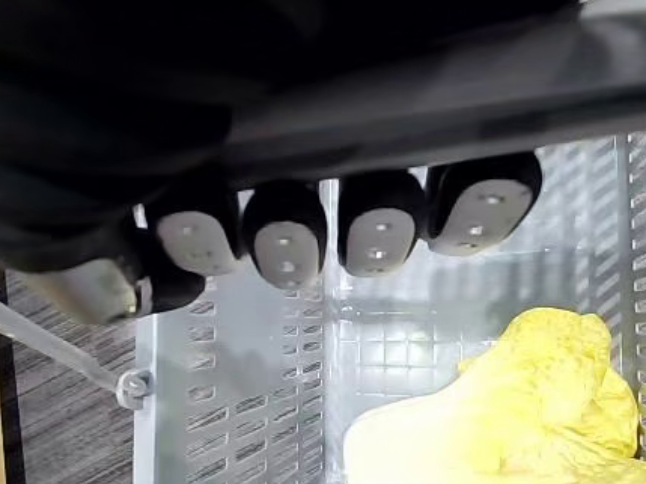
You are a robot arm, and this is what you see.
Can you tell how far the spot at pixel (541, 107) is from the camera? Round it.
7 centimetres
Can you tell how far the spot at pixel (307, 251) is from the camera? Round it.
9 centimetres
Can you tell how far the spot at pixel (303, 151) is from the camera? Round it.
7 centimetres
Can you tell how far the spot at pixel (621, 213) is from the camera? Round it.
30 centimetres
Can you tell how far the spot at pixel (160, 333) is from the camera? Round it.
20 centimetres
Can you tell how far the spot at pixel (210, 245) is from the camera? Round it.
8 centimetres
